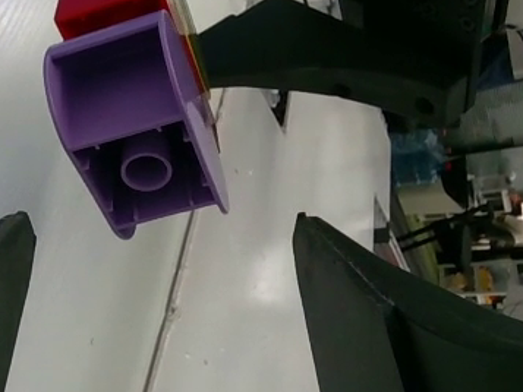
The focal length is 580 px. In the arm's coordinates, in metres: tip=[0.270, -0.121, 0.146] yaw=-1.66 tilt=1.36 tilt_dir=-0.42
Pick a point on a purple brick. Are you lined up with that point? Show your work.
Purple brick: at (120, 87)
Going straight down, the gripper lands at: (114, 237)
Offset right in the image ≈ -0.014 m
Offset up in the image ≈ 0.037 m
Image right, in the arm's axes = (cos(yaw), sin(yaw)) = (cos(-1.66), sin(-1.66)) = (-0.089, -0.996)
Image up, in the arm's axes = (-sin(yaw), cos(yaw)) = (0.996, -0.089)
Move = offset right × image right + offset up × image up = -0.014 × (-0.089, -0.996) + 0.037 × (0.996, -0.089) = (0.038, 0.011) m
Goal = tip + move = (0.270, -0.121) + (0.038, 0.011) = (0.308, -0.110) m
Distance to move = √(0.038² + 0.011²) = 0.040 m
Lined up (within 0.02 m)? 0.040 ≥ 0.02, so no
